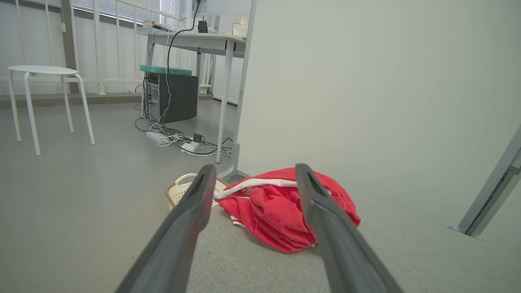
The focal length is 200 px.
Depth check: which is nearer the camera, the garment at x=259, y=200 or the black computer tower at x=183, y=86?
The garment.
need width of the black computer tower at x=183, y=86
About 49.6 centimeters.
